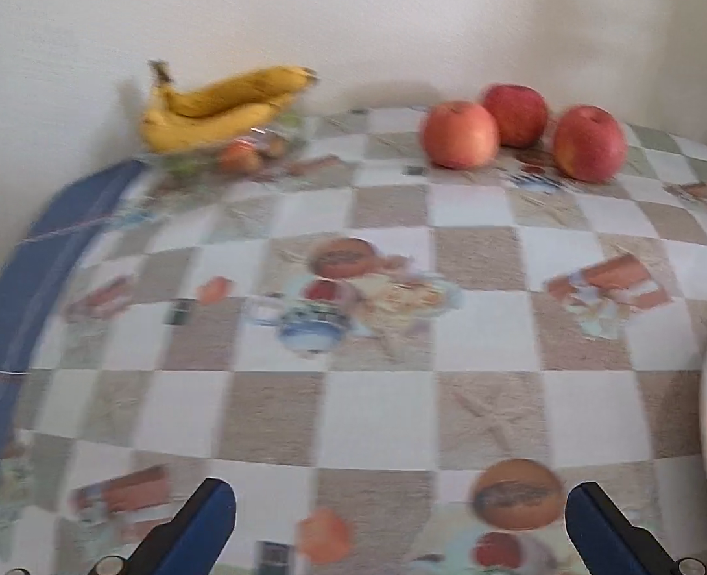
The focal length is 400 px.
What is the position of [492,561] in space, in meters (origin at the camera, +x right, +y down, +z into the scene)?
(0.065, 0.129, 0.149)

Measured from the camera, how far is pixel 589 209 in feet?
0.967

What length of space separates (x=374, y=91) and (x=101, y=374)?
42.7 centimetres

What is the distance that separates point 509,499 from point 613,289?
16.8 cm

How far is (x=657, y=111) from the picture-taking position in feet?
1.259

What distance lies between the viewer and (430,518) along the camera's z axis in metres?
0.170

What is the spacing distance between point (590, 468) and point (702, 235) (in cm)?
25.6

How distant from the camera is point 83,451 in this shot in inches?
8.86

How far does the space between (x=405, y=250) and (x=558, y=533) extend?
0.697 feet

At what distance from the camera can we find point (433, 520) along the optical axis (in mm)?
169

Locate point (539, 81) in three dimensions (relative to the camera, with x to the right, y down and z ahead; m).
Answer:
(0.215, -0.267, 0.410)

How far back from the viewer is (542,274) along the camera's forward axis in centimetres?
25.8

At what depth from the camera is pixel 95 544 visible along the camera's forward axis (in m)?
0.178

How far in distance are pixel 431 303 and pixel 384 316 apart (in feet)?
0.103

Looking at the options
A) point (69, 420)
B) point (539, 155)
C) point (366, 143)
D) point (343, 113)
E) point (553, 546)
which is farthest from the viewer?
point (343, 113)

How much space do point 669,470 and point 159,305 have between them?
0.378 metres

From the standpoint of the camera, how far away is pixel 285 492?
19.1 centimetres

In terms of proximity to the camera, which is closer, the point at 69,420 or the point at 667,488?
the point at 667,488

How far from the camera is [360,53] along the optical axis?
42.6 centimetres

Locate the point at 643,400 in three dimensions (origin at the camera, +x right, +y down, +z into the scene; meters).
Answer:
(0.176, 0.061, 0.189)

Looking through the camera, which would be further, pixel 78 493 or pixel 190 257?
pixel 190 257

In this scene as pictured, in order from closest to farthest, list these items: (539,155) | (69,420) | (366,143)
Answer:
(69,420)
(539,155)
(366,143)

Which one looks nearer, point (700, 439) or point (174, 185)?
point (700, 439)
